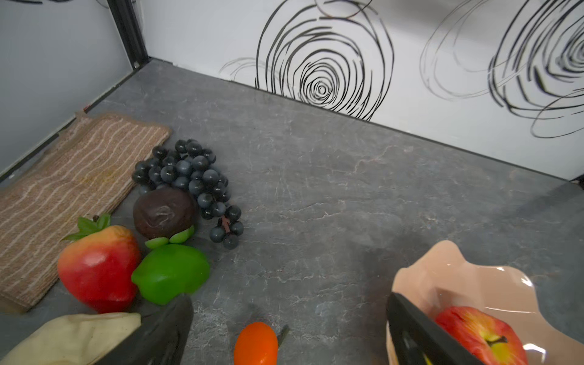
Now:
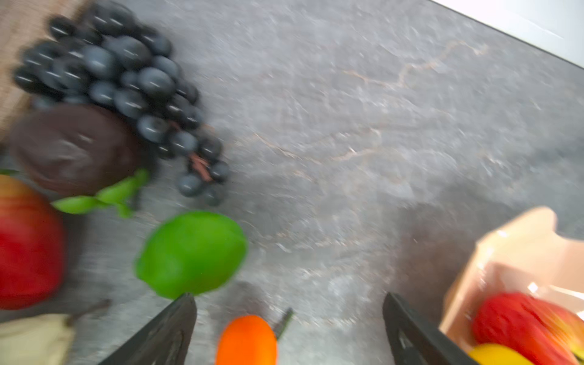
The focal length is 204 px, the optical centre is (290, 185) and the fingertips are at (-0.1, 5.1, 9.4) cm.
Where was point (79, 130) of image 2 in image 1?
[172, 200]
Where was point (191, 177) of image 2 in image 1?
[219, 230]
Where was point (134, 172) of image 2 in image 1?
[190, 226]
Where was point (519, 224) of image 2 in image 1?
[435, 253]
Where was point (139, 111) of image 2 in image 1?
[199, 190]
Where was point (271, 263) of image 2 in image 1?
[272, 291]
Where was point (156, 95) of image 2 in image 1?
[210, 182]
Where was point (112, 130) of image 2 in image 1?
[185, 200]
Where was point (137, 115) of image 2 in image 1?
[198, 193]
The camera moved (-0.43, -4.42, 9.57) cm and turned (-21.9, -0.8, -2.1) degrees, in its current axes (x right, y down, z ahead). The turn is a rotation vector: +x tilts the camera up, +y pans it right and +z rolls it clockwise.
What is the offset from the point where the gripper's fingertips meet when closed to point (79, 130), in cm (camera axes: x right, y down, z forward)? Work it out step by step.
Same point in image 1: (172, 200)
Lens distortion: small
With the camera's turn undone = (172, 200) rotated by (21.9, 0.8, 2.1) degrees = (171, 116)
Shift in x = 171 - 79 = 92 px
Pixels from centre = 171 - 290 = -119 px
Depth = (focal length * move right - pixels from centre * move ahead) / shift = (204 * (-0.43) - (-119) * 9.57) / 92 = (-87.72 - (-1138.83)) / 92 = 1051.11 / 92 = 11.4 cm
Right of the camera ≈ -11.8 cm
Down from the camera ≈ -2.9 cm
From the fingertips = (right, down, depth) - fingertips = (-11.8, -2.9, 11.4) - (-0.1, 5.1, 9.4) = (-11.7, -8.0, 2.0) cm
Would the fingertips close on that exact spot? no
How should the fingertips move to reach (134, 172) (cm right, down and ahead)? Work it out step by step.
Same point in image 1: (190, 226)
Lens distortion: small
With the camera's turn undone = (190, 226) rotated by (21.9, 0.8, 2.1) degrees = (193, 143)
Shift in x = 193 - 134 = 59 px
Pixels from centre = 193 - 290 = -97 px
Depth = (focal length * move right - pixels from centre * move ahead) / shift = (204 * (-0.43) - (-97) * 9.57) / 59 = (-87.72 - (-928.29)) / 59 = 840.57 / 59 = 14.2 cm
Right of the camera = (x - centre x) * depth / focal length = (134 - 290) * 14.2 / 204 = -10.9 cm
Down from the camera = (y - centre y) * depth / focal length = (172 - 185) * 14.2 / 204 = -0.9 cm
From the fingertips = (right, down, depth) - fingertips = (-10.9, -0.9, 14.2) - (-0.1, 5.1, 9.4) = (-10.8, -6.0, 4.8) cm
Would the fingertips close on that exact spot? no
